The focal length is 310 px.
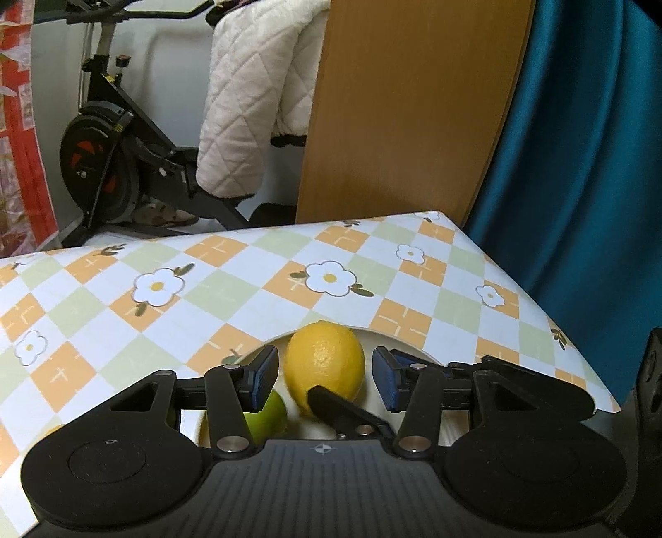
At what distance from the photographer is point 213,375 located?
0.312 feet

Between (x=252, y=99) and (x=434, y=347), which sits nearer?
(x=434, y=347)

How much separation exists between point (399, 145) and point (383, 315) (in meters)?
0.309

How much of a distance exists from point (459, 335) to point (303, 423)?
0.607ft

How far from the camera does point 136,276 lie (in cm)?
28.7

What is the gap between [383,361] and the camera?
0.420ft

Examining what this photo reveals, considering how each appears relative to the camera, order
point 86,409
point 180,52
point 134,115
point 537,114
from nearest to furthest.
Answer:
point 86,409
point 537,114
point 134,115
point 180,52

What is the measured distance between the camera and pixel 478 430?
6.0cm

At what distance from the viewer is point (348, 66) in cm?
39.0

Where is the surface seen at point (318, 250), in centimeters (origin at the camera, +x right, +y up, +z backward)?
(-0.7, 3.5, -36.5)

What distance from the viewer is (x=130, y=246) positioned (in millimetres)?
320

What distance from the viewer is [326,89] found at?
1.378 feet

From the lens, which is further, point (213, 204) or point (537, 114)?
point (213, 204)

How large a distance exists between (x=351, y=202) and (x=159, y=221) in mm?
934

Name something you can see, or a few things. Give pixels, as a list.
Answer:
- green fruit [267, 416]

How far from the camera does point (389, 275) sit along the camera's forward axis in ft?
1.146

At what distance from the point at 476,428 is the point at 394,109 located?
479 millimetres

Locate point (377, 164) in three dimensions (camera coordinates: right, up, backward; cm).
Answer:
(8.8, 19.5, -49.3)
